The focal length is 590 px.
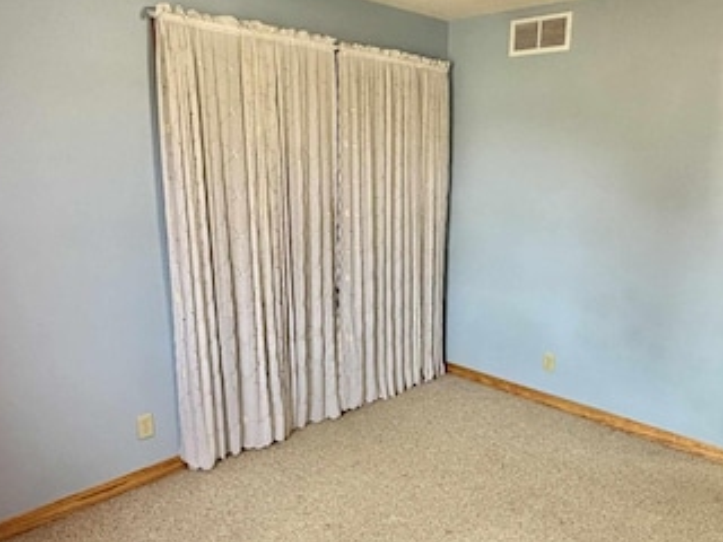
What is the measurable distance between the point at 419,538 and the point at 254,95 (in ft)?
6.78

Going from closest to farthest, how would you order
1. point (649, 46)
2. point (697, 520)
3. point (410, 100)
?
point (697, 520)
point (649, 46)
point (410, 100)

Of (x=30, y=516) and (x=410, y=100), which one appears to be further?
(x=410, y=100)

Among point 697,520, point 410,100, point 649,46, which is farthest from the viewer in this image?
point 410,100

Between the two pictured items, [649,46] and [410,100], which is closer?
[649,46]

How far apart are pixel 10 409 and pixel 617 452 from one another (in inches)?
110

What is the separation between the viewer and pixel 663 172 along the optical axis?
9.63 ft

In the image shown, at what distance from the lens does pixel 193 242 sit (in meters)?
2.66

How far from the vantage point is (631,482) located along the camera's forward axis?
2.64 m

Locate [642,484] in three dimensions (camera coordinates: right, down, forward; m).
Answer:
(1.33, 1.01, 2.62)

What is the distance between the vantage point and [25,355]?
2.35 metres

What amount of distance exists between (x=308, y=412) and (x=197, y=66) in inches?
71.5

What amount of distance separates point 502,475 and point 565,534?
19.3 inches

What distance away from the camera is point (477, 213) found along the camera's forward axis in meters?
3.76

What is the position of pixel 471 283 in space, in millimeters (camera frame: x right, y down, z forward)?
(742, 98, 3866)

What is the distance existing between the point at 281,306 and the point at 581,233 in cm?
171

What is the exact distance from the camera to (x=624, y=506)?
2.44 m

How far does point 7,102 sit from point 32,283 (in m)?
0.65

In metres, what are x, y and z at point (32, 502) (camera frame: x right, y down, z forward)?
(-1.33, 0.95, 2.41)

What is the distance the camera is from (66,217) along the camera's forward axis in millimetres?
2405

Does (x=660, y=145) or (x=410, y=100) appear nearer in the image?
(x=660, y=145)

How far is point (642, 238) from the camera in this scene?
9.97 ft

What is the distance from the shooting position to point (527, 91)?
342 centimetres
